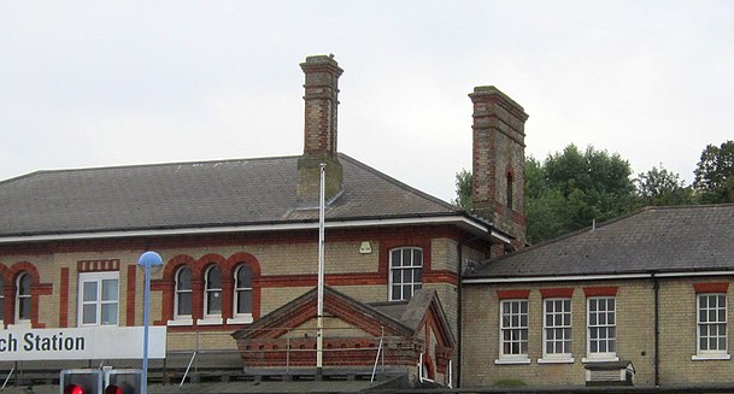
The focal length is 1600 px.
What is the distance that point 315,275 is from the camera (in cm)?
3971

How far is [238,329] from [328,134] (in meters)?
5.68

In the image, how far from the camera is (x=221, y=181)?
4360cm

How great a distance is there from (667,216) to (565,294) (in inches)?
160

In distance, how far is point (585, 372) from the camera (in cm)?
3744

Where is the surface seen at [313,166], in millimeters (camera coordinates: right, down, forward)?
(-1352, -765, 40924)

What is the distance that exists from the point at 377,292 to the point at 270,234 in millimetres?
3198

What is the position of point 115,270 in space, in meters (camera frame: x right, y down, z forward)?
(-6.53, 1.91, 41.49)

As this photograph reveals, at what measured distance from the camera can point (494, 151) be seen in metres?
41.7

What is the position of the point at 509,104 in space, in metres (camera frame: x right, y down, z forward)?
(3.80, -2.48, 42.78)

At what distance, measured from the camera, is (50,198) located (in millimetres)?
44904

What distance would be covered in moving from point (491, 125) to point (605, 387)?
10.8 m

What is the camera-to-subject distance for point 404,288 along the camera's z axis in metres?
38.9

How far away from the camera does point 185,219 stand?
41.3 m

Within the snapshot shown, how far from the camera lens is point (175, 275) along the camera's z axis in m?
41.2

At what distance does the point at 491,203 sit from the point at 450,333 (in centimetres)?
439

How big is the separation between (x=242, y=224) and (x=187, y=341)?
3.32 metres

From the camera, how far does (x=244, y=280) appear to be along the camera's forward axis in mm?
40590
